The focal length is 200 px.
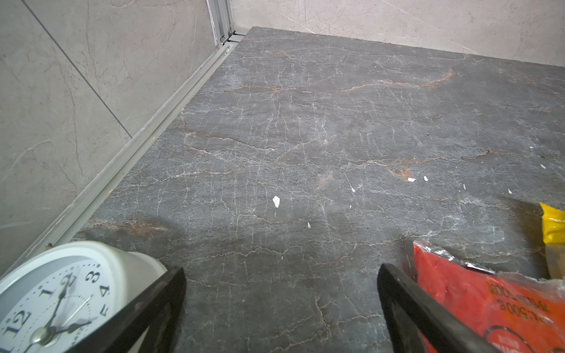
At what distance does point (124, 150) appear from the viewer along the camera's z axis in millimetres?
275

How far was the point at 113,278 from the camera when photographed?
0.325 feet

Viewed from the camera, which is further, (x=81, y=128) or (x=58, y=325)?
(x=81, y=128)

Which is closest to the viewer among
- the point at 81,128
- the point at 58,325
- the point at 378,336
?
the point at 58,325

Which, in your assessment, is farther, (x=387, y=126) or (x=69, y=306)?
(x=387, y=126)

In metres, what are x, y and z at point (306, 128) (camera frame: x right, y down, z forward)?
(0.028, -0.042, 0.228)

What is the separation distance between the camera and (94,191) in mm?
243

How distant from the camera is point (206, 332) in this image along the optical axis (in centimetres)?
12.5

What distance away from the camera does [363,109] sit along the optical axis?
9.68 inches

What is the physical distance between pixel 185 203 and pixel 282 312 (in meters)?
0.11

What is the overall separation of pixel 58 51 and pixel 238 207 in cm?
22.6

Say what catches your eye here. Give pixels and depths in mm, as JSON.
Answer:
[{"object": "small white clock", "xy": [61, 290], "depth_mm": 104}]

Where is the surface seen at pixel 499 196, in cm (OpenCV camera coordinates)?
(19.6, 2.5, 17.9)

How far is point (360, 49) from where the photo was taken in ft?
1.09

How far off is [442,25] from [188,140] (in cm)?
43.5

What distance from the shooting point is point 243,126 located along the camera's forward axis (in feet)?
0.76

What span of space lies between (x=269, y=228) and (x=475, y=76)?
1.177 ft

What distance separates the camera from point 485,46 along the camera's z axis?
333 millimetres
